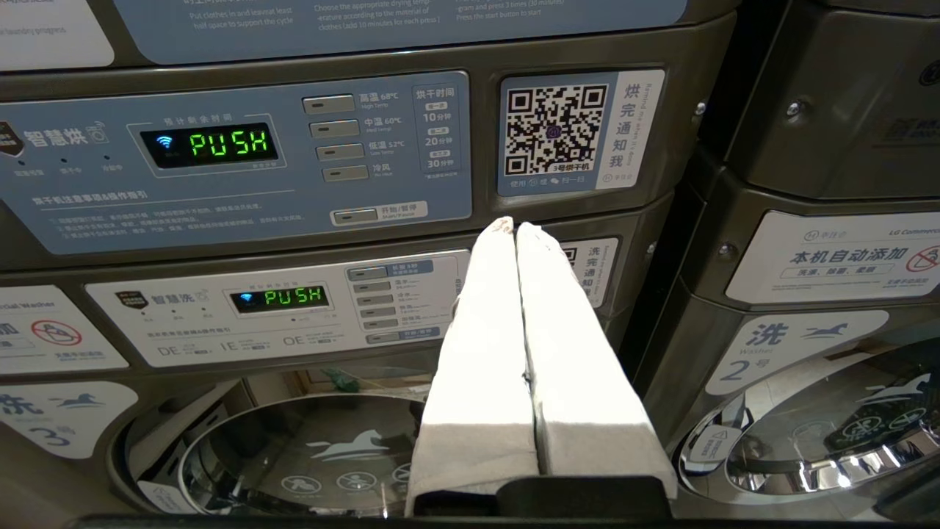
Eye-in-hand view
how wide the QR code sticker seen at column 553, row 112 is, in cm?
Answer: I'd estimate 6.4 cm.
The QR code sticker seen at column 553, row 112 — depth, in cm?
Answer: The depth is 30.4 cm.
